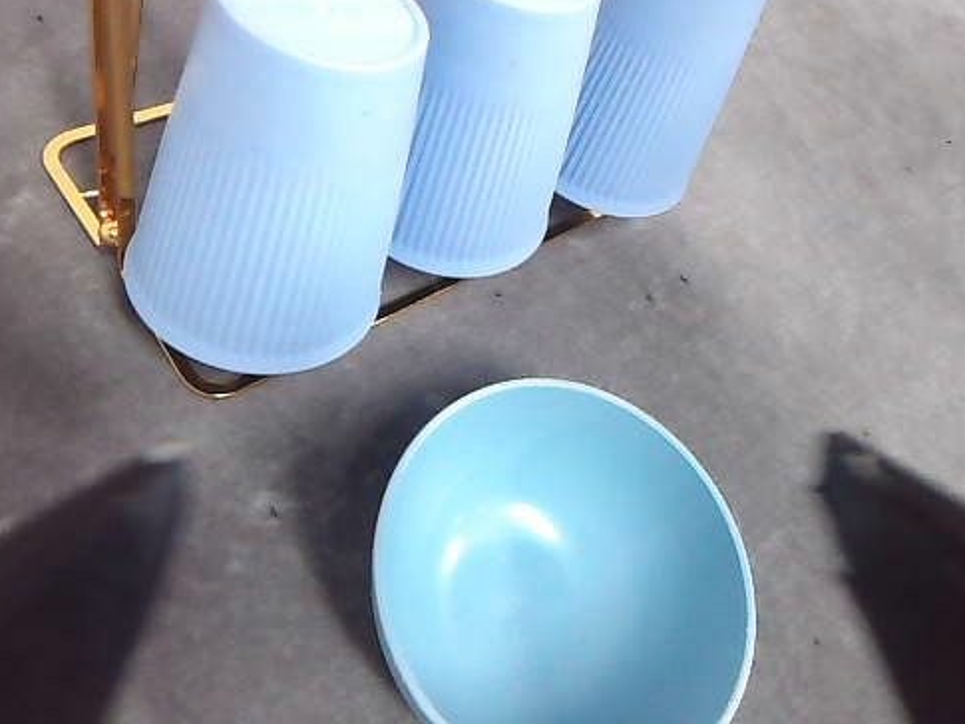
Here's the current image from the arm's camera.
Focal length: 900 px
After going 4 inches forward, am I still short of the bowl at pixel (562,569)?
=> Yes
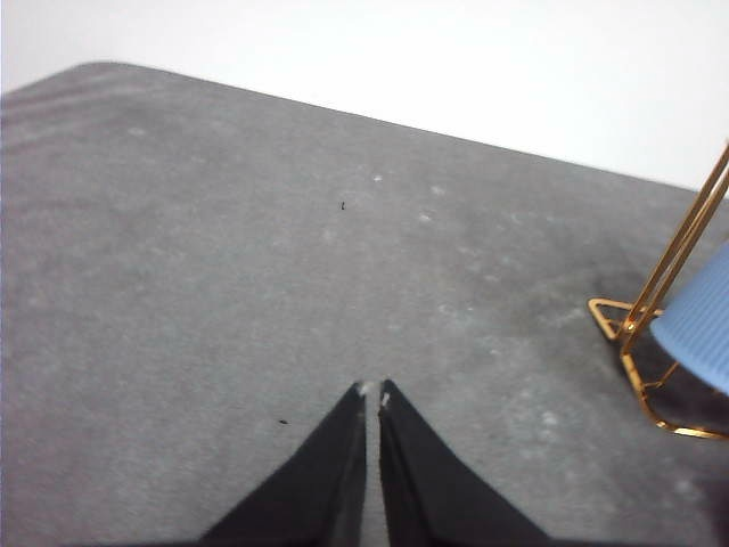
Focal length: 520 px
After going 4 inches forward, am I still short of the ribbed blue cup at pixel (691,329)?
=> Yes
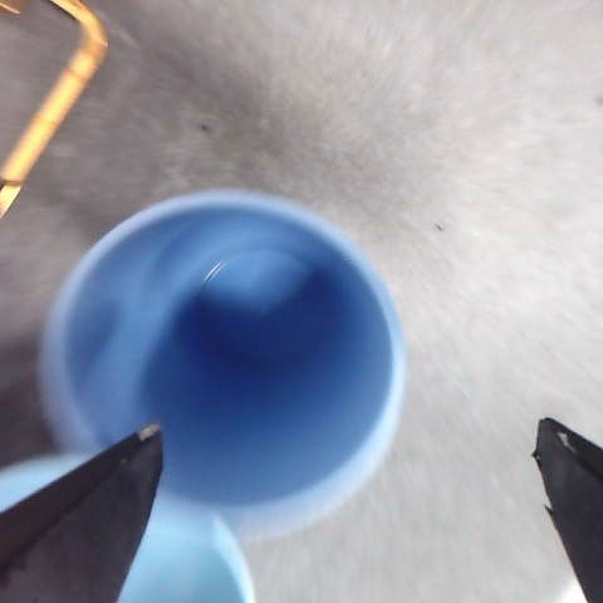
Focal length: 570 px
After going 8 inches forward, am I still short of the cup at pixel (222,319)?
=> No
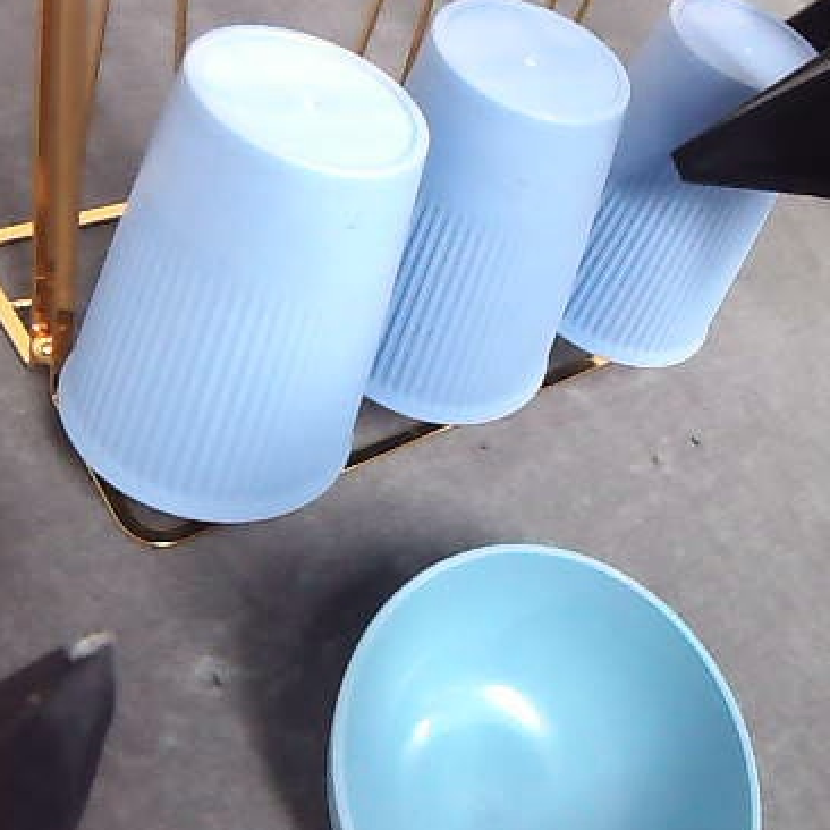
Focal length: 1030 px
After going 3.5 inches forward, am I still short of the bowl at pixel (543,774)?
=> Yes
